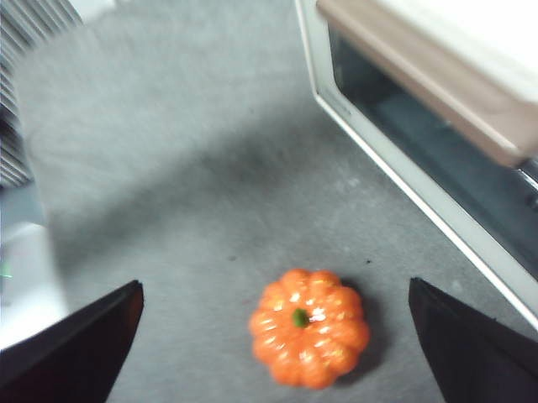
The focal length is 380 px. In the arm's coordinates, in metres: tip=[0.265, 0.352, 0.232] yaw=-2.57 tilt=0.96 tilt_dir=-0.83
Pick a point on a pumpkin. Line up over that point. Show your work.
Pumpkin: at (308, 338)
Going straight down, the gripper lands at: (331, 368)
Error right in the image ≈ -0.012 m
Error up in the image ≈ 0.018 m
Image right, in the arm's axes = (cos(yaw), sin(yaw)) = (cos(-2.57), sin(-2.57)) = (-0.841, -0.541)
Image up, in the arm's axes = (-sin(yaw), cos(yaw)) = (0.541, -0.841)
Move = error right × image right + error up × image up = -0.012 × (-0.841, -0.541) + 0.018 × (0.541, -0.841) = (0.020, -0.009) m
Target = tip + move = (0.265, 0.352) + (0.020, -0.009) = (0.285, 0.343) m
Distance to move = √(0.020² + (-0.009)²) = 0.022 m
Lined up before moving (within 0.02 m)? 0.022 ≥ 0.02, so no
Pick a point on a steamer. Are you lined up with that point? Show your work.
Steamer: at (403, 176)
Going straight down, the gripper lands at: (331, 368)
Error right in the image ≈ 0.070 m
Error up in the image ≈ 0.144 m
Image right, in the arm's axes = (cos(yaw), sin(yaw)) = (cos(-2.57), sin(-2.57)) = (-0.841, -0.541)
Image up, in the arm's axes = (-sin(yaw), cos(yaw)) = (0.541, -0.841)
Move = error right × image right + error up × image up = 0.070 × (-0.841, -0.541) + 0.144 × (0.541, -0.841) = (0.019, -0.159) m
Target = tip + move = (0.265, 0.352) + (0.019, -0.159) = (0.284, 0.193) m
Distance to move = √(0.019² + (-0.159)²) = 0.160 m
Lined up (within 0.02 m)? 0.160 ≥ 0.02, so no
